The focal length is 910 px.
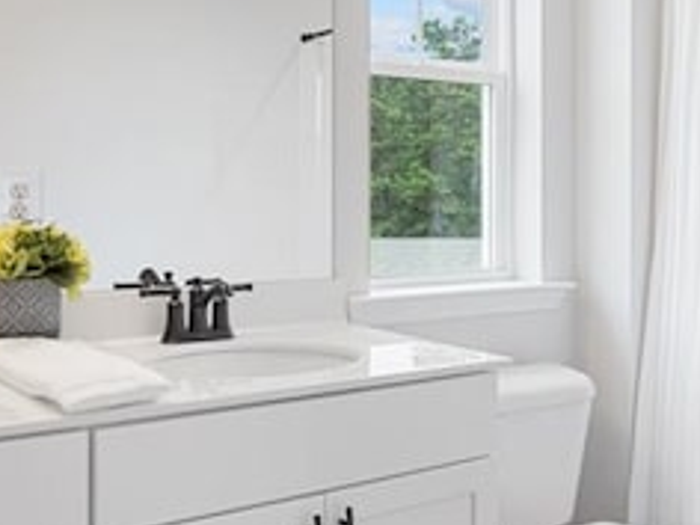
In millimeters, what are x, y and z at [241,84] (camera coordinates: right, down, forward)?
(-250, -410, 2030)

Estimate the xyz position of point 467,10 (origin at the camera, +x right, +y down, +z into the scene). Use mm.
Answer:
(334, -733, 2582)

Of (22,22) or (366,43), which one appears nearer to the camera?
(22,22)

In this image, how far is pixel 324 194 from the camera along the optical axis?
2156 mm

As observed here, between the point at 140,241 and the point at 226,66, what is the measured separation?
0.45 metres

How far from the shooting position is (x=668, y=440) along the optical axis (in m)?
2.46

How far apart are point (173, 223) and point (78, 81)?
0.36m

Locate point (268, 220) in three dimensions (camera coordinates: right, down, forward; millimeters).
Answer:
(-191, -100, 2072)

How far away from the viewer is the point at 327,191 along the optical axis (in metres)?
2.16

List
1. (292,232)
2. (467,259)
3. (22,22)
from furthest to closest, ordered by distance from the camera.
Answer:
1. (467,259)
2. (292,232)
3. (22,22)

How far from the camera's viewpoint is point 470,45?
2586 mm

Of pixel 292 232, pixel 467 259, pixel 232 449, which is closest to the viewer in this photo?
pixel 232 449

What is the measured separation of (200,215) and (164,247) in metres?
0.11

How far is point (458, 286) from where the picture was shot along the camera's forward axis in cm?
249

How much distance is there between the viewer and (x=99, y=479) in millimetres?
1288

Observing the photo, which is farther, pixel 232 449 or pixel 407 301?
pixel 407 301

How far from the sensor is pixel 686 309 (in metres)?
2.42

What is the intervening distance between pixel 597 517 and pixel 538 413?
0.64 metres

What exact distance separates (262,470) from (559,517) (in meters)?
1.08

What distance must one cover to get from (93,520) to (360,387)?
48 cm

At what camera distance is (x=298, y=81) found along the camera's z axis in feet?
6.87

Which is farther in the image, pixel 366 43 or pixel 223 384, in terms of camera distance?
pixel 366 43

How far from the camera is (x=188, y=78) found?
1967mm
